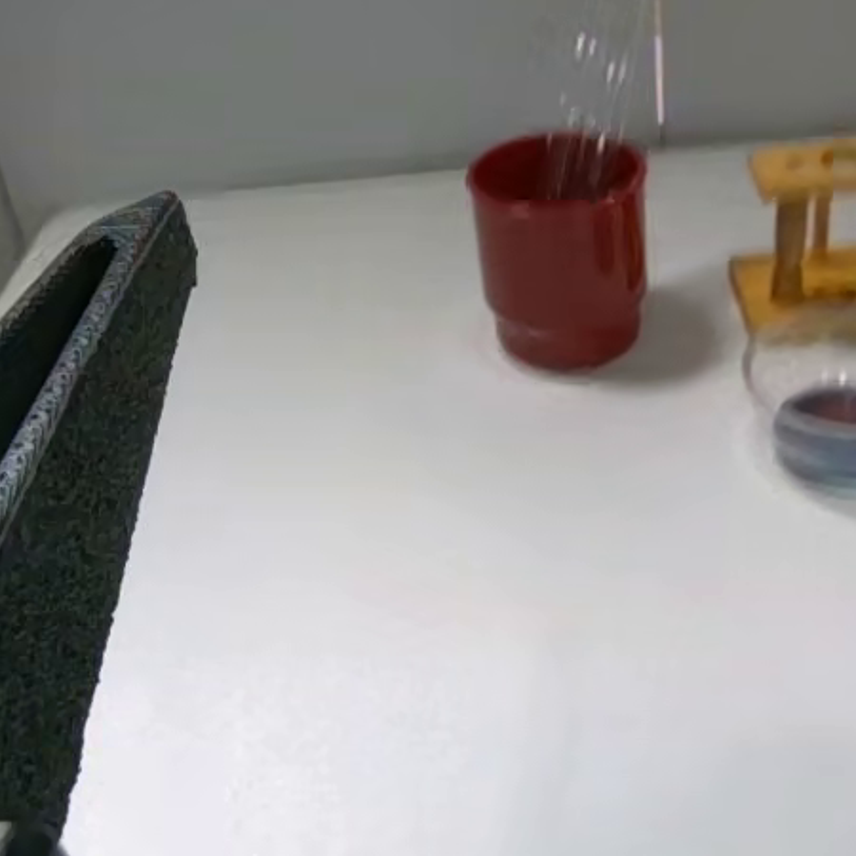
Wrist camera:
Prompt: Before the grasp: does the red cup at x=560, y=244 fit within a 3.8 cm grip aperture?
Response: No.

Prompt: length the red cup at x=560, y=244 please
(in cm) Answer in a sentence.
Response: It's 11.1 cm long.

